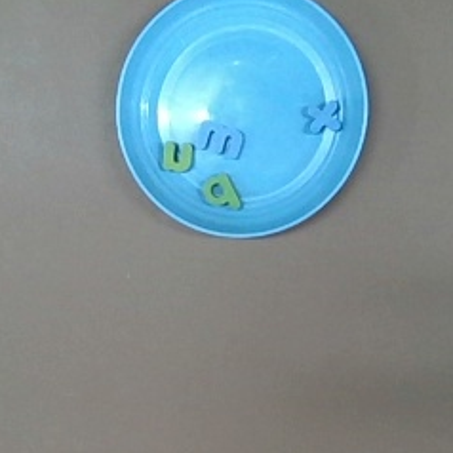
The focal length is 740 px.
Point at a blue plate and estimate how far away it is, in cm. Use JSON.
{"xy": [240, 48], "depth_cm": 59.3}
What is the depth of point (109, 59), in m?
0.61
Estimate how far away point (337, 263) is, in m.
0.62
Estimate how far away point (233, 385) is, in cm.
64.3
